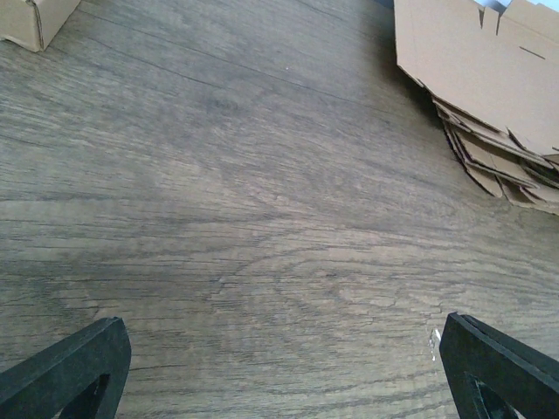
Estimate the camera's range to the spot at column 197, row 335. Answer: 6.7 inches
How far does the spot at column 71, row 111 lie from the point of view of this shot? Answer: 7.7 inches
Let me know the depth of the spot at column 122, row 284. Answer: 6.5 inches
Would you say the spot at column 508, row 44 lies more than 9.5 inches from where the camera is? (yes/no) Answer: yes
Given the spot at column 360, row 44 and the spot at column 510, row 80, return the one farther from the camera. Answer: the spot at column 510, row 80
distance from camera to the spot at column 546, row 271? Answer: 13.7 inches
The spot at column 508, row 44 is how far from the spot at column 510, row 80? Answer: 3.7 inches
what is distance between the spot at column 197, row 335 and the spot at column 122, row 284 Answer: 1.8 inches
